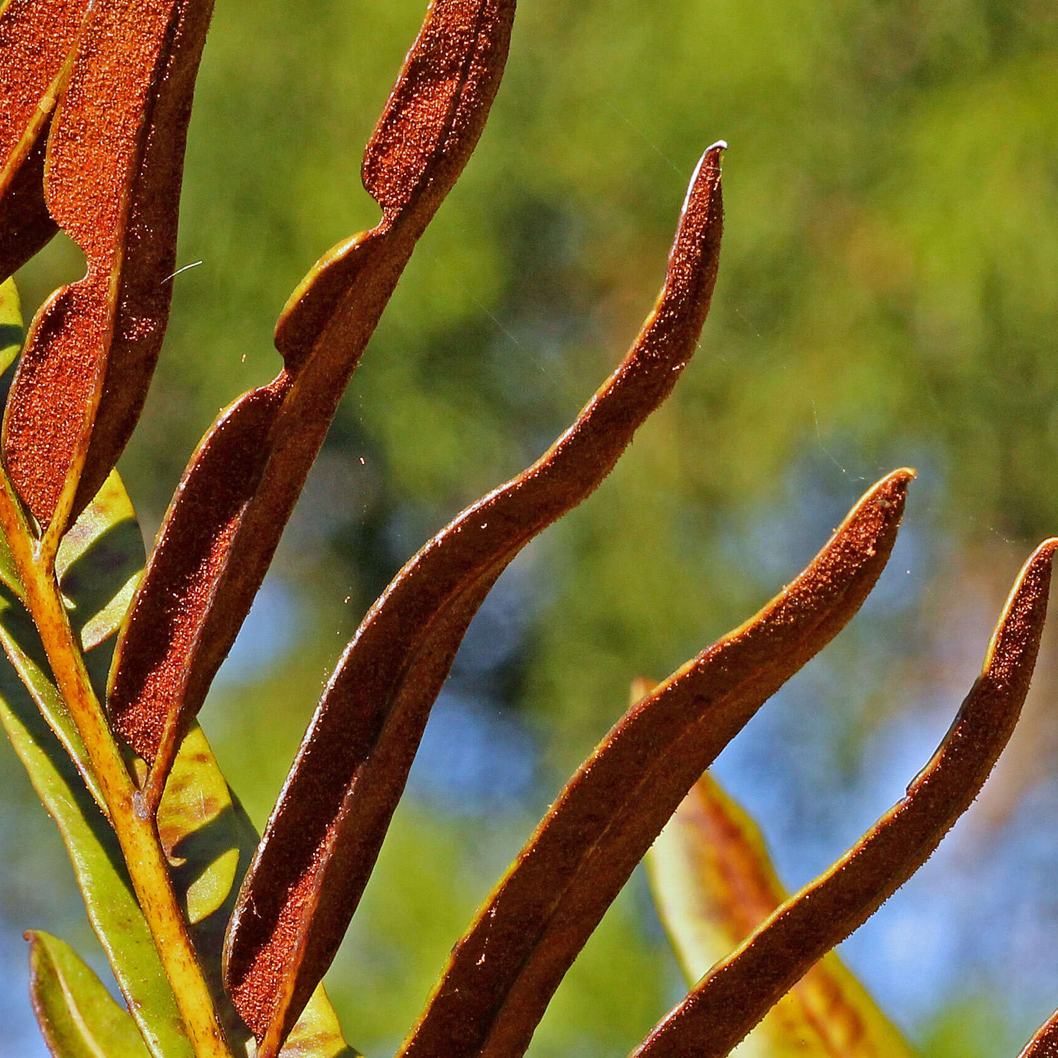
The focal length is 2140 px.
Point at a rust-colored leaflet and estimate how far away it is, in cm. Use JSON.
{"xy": [189, 573], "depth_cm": 27.9}
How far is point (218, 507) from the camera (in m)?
0.275
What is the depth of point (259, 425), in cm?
26.9
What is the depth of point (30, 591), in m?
0.290
